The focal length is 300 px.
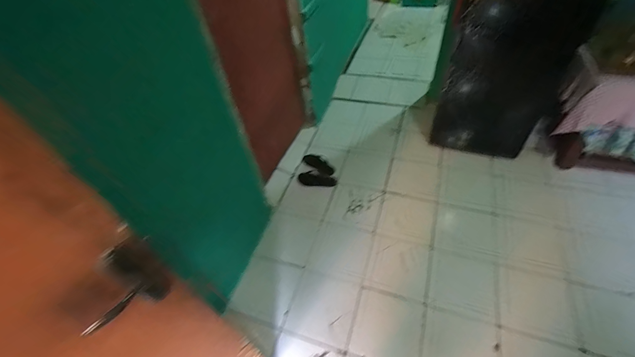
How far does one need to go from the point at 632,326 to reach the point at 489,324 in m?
0.612

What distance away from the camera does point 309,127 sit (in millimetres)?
2260

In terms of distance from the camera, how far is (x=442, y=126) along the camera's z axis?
1.977 meters

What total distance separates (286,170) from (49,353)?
1615 mm

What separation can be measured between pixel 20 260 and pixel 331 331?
4.011 feet

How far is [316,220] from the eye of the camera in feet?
5.610

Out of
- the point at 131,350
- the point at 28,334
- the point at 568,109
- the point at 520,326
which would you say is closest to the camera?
the point at 28,334

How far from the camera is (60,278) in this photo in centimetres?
39.0

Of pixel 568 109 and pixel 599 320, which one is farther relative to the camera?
pixel 568 109

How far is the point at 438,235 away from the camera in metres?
1.588

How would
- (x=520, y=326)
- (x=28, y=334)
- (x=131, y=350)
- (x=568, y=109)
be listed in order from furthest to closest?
(x=568, y=109)
(x=520, y=326)
(x=131, y=350)
(x=28, y=334)

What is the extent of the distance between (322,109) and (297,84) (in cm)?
50.7

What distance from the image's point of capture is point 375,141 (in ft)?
7.073

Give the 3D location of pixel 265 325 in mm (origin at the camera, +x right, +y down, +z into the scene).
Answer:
(-241, 677, 1357)

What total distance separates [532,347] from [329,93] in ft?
6.680

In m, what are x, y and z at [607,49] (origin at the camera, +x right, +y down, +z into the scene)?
(1.551, -0.692, 1.580)

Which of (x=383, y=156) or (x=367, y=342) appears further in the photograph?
(x=383, y=156)

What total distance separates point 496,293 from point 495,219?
43.6cm

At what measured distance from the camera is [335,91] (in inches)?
98.98

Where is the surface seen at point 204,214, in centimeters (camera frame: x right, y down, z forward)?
(-32.8, 10.3, 85.9)

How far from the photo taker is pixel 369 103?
7.921 feet

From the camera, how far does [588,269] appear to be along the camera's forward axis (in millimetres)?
1391
